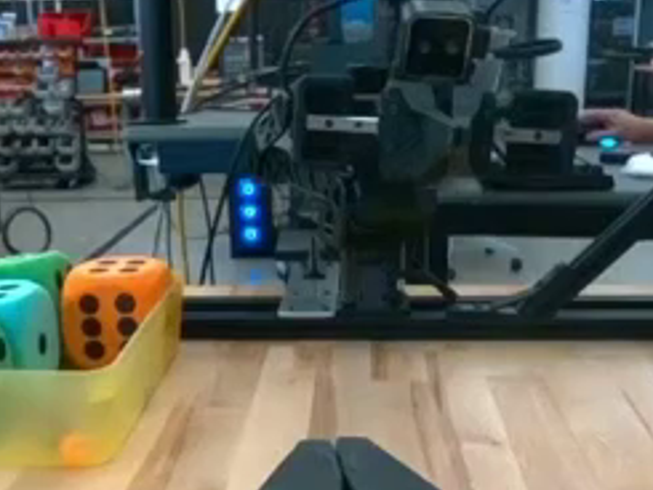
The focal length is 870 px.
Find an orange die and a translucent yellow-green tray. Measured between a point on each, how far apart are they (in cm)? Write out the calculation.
Orange die: at (118, 286), depth ≈ 69.1 cm
Translucent yellow-green tray: at (27, 419), depth ≈ 53.6 cm
Offset across the image ≈ 9.4 cm
Depth offset = 69.1 - 53.6 = 15.5 cm
Straight-line distance = sqrt(offset across the image^2 + depth offset^2) = sqrt(9.4^2 + 15.5^2) = 18.1 cm
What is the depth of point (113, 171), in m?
5.698
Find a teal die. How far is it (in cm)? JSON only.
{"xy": [11, 299], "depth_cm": 62.1}
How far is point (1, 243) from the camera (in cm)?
482.9
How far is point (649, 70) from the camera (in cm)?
459.8
